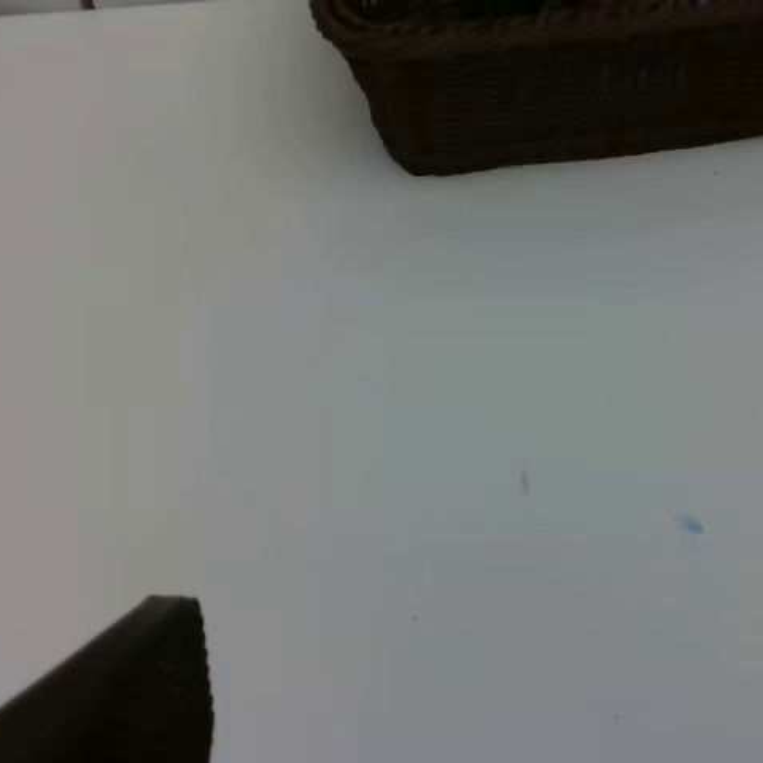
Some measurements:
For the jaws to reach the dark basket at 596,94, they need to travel 2 inches to the right, 1 inch up and 17 inches forward.
